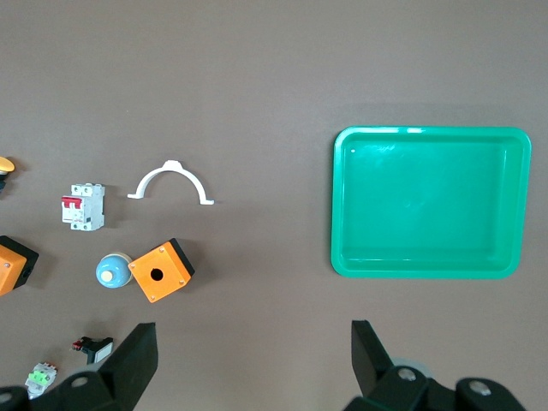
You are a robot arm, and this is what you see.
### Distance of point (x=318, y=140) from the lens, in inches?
23 inches

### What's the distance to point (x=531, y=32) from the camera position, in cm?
55 centimetres

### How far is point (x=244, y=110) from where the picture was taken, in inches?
23 inches

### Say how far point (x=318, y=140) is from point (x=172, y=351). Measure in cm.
49 centimetres

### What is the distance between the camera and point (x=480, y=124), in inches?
23 inches

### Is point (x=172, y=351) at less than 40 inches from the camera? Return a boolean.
true

